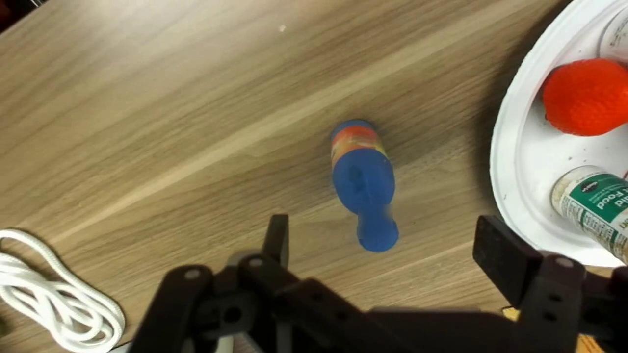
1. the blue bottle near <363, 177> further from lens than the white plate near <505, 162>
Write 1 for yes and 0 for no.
0
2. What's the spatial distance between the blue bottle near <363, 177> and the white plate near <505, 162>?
0.114 meters
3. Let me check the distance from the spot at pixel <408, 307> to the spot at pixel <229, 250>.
0.173 meters
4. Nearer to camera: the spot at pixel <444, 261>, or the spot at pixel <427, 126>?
the spot at pixel <427, 126>
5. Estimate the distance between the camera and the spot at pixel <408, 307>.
0.334 meters
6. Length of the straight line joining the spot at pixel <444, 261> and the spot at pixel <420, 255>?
0.022 meters
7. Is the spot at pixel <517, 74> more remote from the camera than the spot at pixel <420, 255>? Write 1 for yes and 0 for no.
0
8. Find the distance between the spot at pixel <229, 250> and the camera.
0.294 meters
